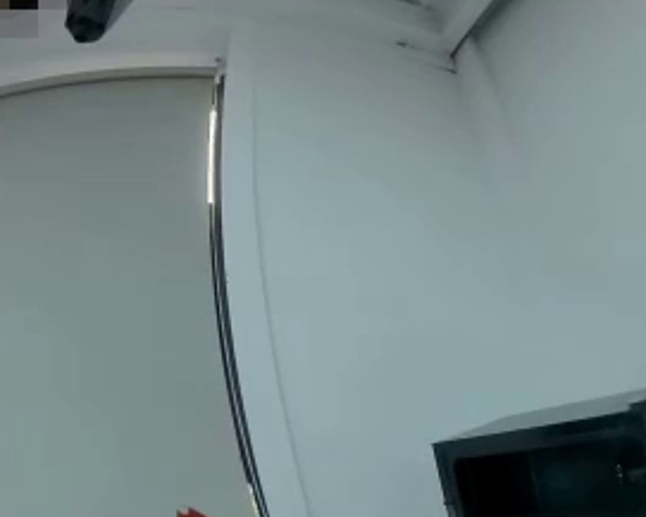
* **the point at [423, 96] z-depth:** 157.9 cm
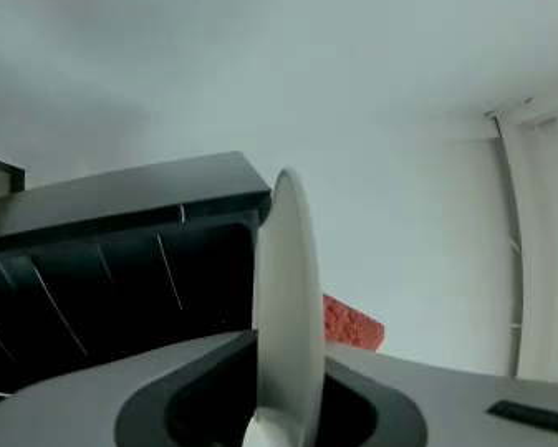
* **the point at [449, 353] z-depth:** 122.3 cm
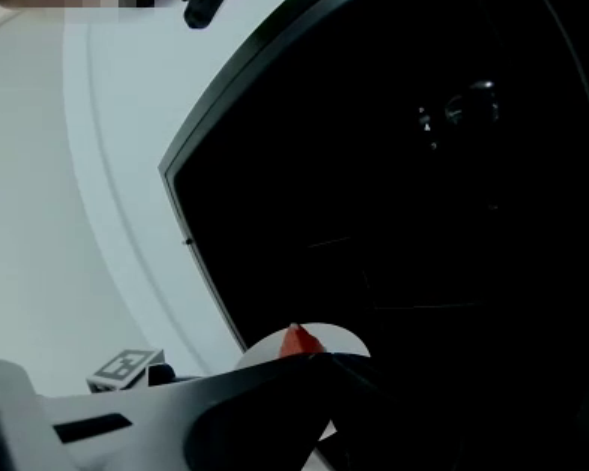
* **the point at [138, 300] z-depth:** 60.8 cm
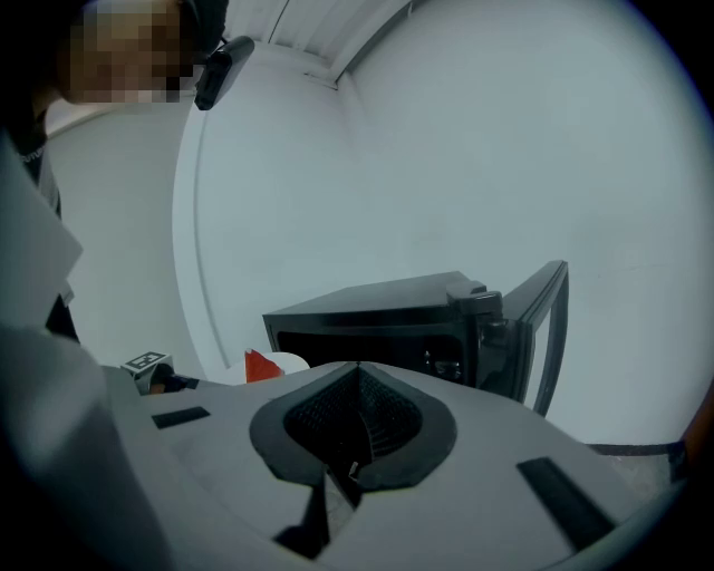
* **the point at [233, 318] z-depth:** 57.8 cm
